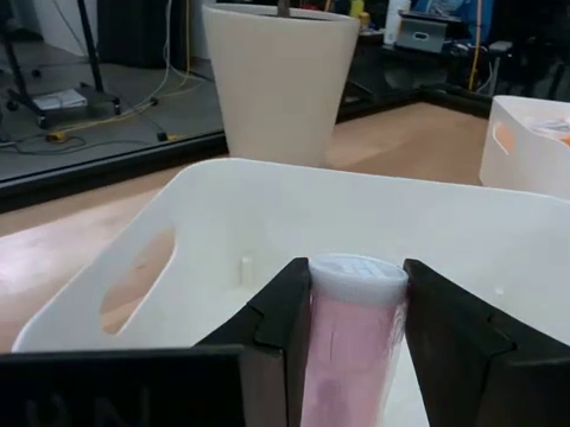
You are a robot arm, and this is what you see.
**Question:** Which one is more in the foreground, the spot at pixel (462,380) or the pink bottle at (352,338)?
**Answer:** The spot at pixel (462,380)

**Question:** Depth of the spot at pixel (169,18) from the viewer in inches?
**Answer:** 155.3 inches

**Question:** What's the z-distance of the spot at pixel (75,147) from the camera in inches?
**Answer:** 101.1 inches

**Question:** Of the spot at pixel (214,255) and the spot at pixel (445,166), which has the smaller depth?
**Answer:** The spot at pixel (214,255)

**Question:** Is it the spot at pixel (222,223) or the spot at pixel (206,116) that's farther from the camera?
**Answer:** The spot at pixel (206,116)

